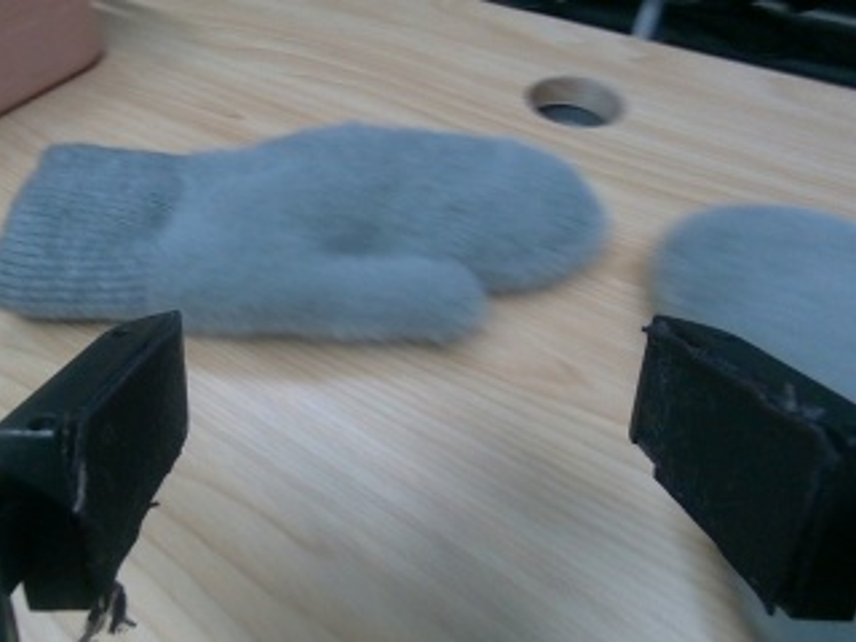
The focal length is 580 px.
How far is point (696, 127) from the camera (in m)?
0.29
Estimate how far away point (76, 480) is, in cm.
6.5
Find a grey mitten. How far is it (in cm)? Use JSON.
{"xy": [338, 234], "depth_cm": 20.1}
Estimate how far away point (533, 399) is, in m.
0.19
